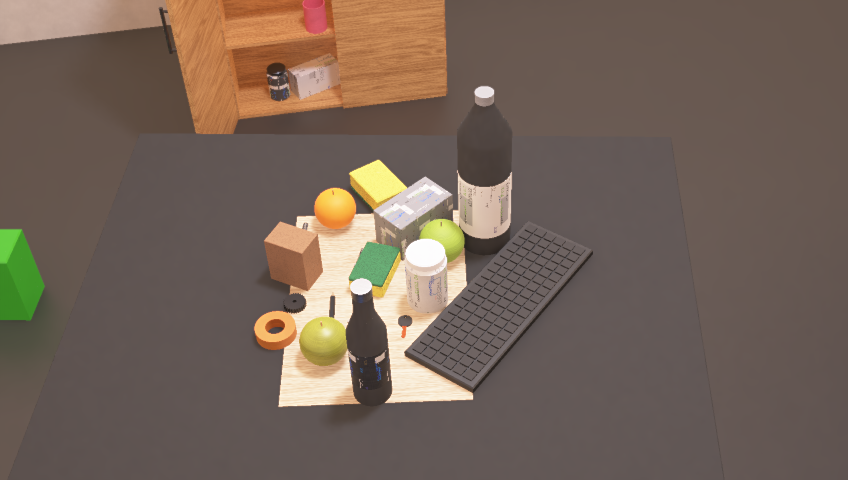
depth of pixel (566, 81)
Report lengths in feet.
12.5 ft
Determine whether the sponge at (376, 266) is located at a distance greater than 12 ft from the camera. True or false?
False
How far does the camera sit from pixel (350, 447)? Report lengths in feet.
5.3 ft
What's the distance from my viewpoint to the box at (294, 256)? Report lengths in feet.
5.9 ft
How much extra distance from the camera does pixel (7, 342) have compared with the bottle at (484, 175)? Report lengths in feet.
4.2 ft
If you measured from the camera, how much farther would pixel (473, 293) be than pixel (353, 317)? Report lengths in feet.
0.8 ft
